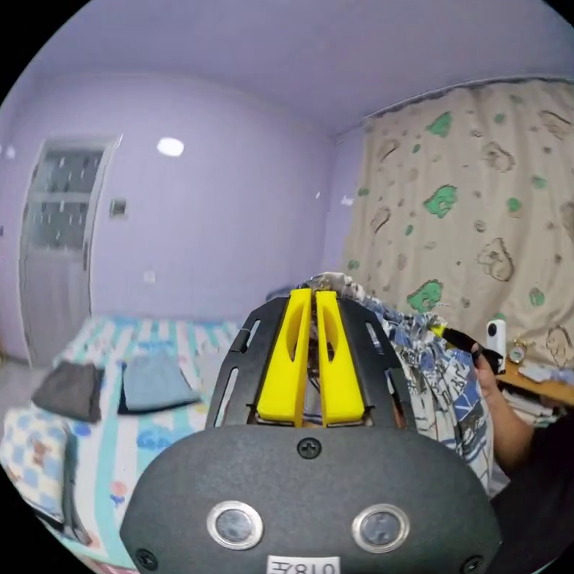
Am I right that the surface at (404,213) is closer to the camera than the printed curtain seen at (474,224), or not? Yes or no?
no
